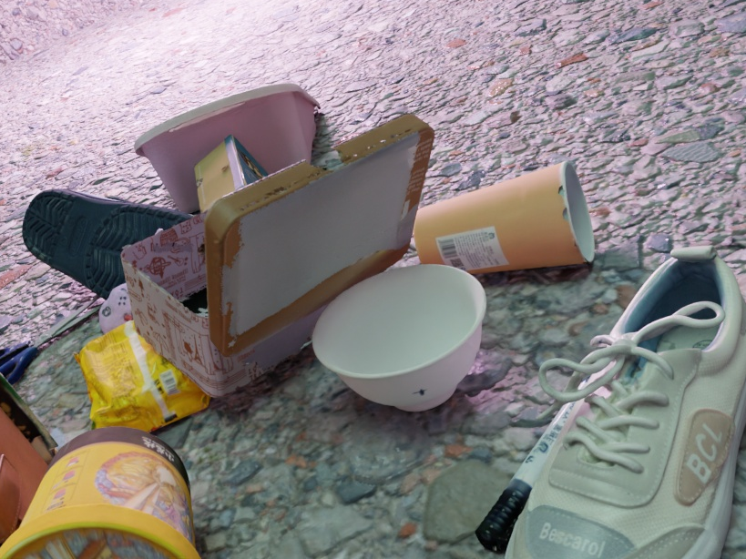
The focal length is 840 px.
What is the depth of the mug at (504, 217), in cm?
65.1
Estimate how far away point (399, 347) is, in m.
0.532
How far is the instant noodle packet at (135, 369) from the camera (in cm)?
68.6
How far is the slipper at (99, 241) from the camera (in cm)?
86.5
